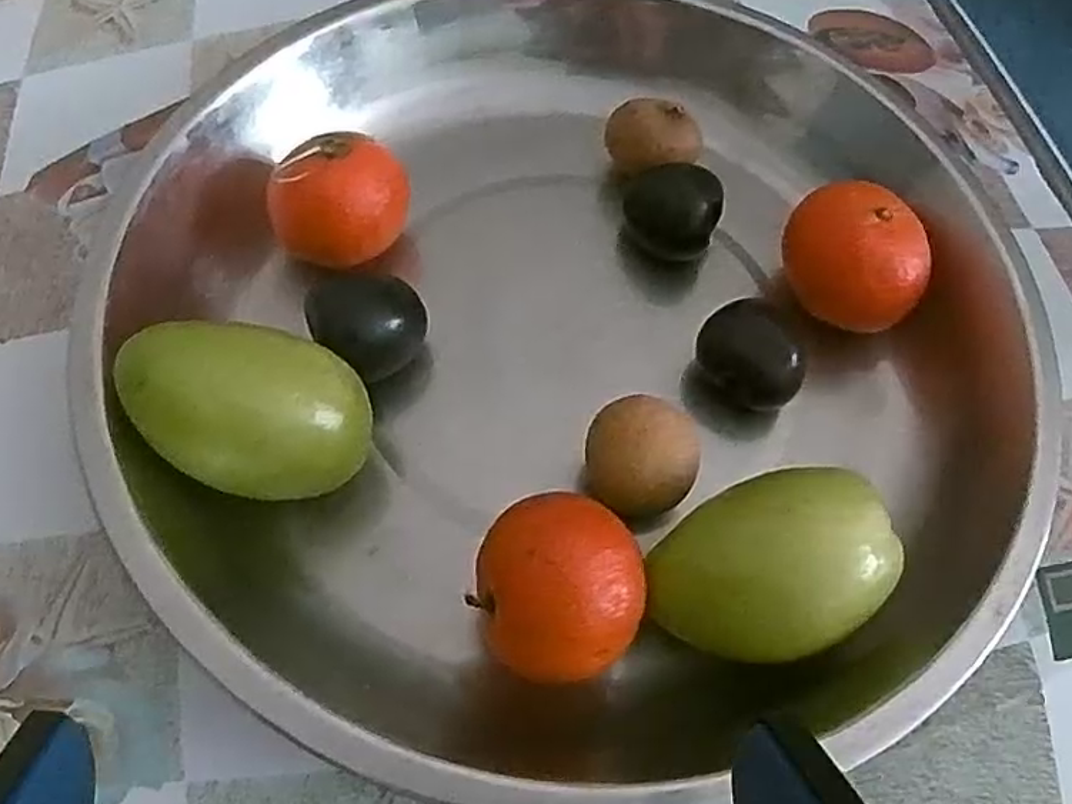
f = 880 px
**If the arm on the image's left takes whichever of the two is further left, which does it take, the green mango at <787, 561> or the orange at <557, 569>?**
the orange

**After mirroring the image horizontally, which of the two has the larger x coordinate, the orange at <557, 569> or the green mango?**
the orange

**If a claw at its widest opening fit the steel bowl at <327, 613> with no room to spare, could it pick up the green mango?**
yes

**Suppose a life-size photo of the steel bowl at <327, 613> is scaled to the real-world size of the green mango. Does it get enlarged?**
no

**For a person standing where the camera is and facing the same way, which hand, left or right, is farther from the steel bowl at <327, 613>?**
right

